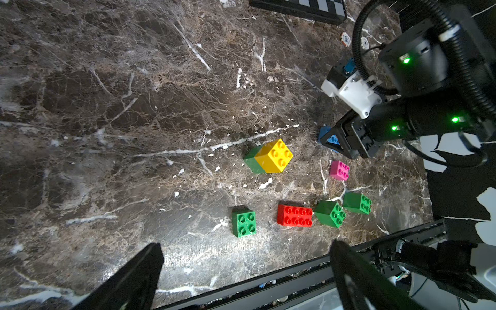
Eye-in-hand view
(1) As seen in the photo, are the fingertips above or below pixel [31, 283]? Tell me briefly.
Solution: In the photo, the fingertips are above pixel [31, 283].
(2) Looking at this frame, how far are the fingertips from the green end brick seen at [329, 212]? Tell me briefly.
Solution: 28.1 cm from the fingertips.
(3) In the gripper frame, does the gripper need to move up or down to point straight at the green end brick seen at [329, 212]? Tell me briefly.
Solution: It's down.
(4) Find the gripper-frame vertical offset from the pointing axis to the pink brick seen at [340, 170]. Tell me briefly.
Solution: Go 11.3 cm down.
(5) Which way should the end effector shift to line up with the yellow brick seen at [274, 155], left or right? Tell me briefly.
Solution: Right, judging by the image.
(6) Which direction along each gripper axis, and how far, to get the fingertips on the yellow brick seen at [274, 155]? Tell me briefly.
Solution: Go 4.2 cm right, 2.2 cm down and 14.1 cm forward.
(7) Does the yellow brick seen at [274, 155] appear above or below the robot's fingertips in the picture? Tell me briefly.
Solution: In the picture, the yellow brick seen at [274, 155] is above the robot's fingertips.
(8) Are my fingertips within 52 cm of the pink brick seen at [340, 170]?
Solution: Yes
